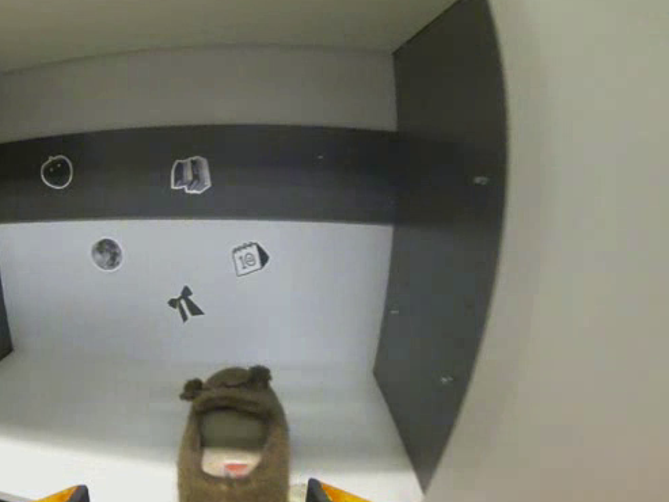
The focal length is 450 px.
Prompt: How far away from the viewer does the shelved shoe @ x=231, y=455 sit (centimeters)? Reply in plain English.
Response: Approximately 31.3 cm.

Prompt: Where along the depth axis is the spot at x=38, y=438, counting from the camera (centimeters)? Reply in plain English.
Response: The camera is 28.3 cm from the spot at x=38, y=438.

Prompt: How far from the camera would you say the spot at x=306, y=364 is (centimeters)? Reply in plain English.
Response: Somewhere near 51.6 cm.

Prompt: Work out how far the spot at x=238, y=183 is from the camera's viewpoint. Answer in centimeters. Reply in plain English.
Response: It's 46.7 cm away.

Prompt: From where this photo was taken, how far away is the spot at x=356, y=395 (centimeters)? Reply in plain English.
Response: I'd estimate 45.7 cm.

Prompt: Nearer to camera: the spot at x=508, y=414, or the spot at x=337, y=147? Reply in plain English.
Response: The spot at x=508, y=414.

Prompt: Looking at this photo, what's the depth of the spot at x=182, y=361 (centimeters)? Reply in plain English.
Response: 49.2 cm from the camera.

